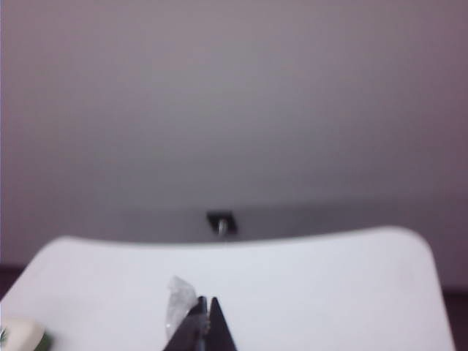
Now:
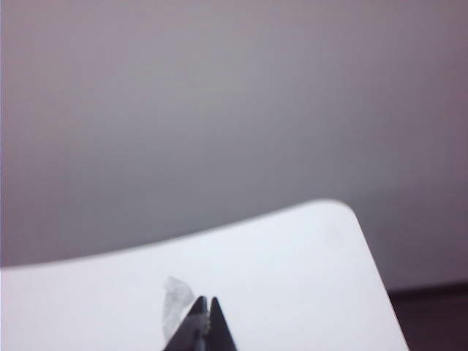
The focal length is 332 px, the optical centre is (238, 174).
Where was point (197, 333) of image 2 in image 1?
on the gripper
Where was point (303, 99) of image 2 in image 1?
[391, 91]
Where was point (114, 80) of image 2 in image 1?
[194, 57]
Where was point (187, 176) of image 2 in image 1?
[255, 153]
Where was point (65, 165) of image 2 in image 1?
[141, 131]
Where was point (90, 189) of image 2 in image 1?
[162, 154]
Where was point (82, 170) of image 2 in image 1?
[156, 137]
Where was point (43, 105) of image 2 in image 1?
[124, 75]
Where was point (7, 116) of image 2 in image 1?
[91, 82]
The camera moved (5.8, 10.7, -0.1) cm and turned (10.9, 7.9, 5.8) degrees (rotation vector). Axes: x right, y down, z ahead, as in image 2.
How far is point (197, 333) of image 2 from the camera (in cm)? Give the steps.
Match in image 1: it moves with the camera, so can't triangulate
Depth ~ 8.2 cm
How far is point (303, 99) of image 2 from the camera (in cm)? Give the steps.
Match in image 1: (391, 91)
Lens distortion: small
Corrected for the turn = (391, 91) rotated by (-10.9, -7.9, -5.8) degrees = (329, 147)
Shift in y = 147 - 99 = 48 px
Pixels from centre = 147 - 174 = -27 px
Depth = (focal length * move down - pixels from centre * move ahead) / shift = (332 * 10.7 - (-27) * (-0.1)) / 48 = (3552.4 - 2.7) / 48 = 3549.7 / 48 = 74.0 cm
